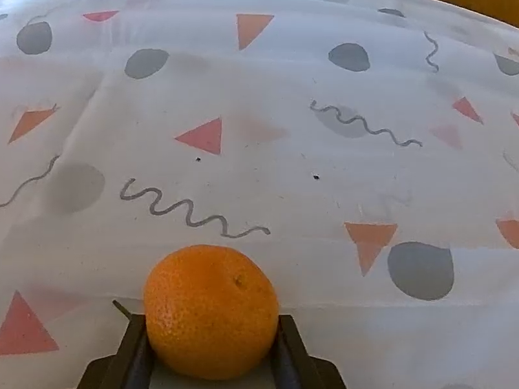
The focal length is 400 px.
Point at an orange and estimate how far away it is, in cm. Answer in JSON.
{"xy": [212, 313], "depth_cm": 10.2}
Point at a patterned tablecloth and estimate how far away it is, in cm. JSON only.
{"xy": [284, 130], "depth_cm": 20.2}
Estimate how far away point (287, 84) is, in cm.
23.0
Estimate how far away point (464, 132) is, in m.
0.208
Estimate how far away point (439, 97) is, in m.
0.229
